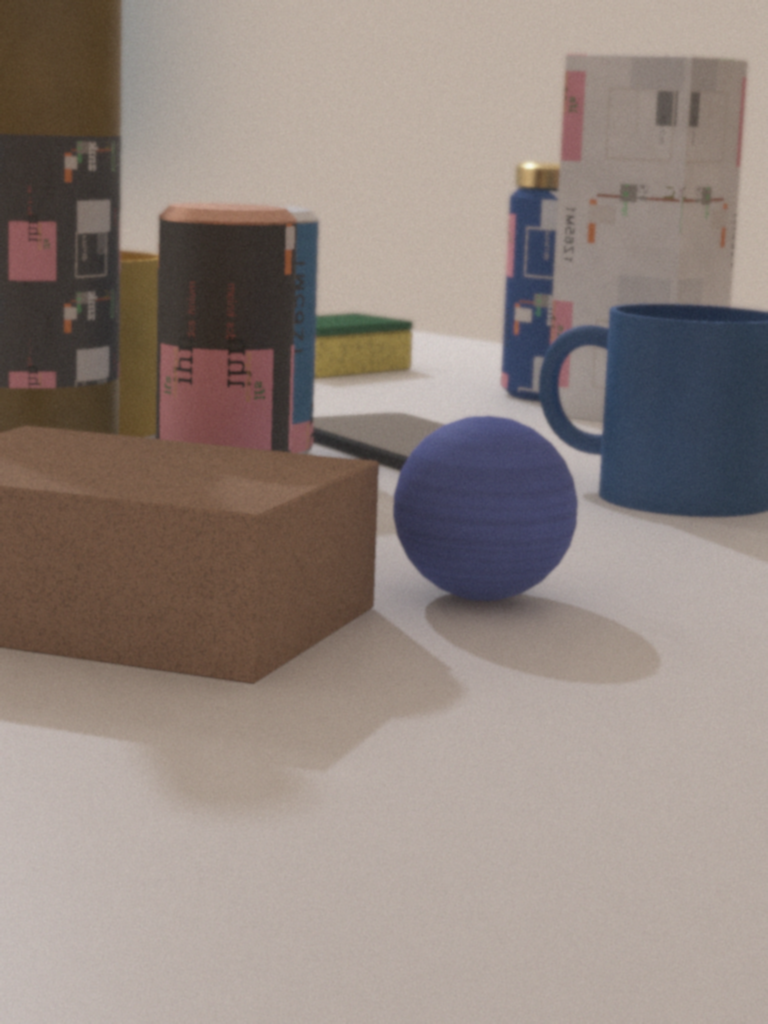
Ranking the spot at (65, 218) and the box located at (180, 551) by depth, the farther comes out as the spot at (65, 218).
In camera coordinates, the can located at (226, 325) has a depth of 743mm.
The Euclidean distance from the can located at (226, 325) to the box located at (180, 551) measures 159mm.
